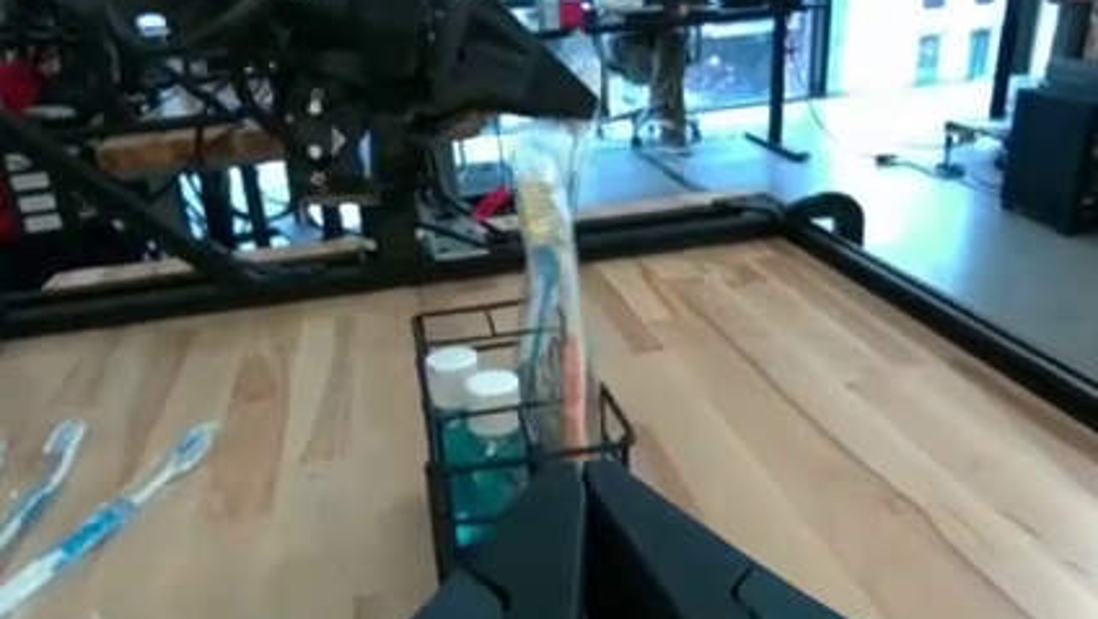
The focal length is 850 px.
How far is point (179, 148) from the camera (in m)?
1.627
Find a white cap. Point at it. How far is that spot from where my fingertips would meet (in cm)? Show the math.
Where the fingertips would meet: pixel (595, 503), depth: about 10.9 cm
White cap: pixel (493, 384), depth: about 34.5 cm
Ahead = object depth - fingertip depth = 34.5 - 10.9 = 23.6 cm
Right of the fingertips: about -1.9 cm
Down from the fingertips: about -0.8 cm
Total distance = sqrt(ahead^2 + right^2 + down^2) = sqrt(23.6^2 + (-1.9)^2 + (-0.8)^2) = 23.7 cm
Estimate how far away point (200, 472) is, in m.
0.500
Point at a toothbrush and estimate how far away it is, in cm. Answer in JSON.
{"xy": [107, 521], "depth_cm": 45.3}
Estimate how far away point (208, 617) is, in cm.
38.3
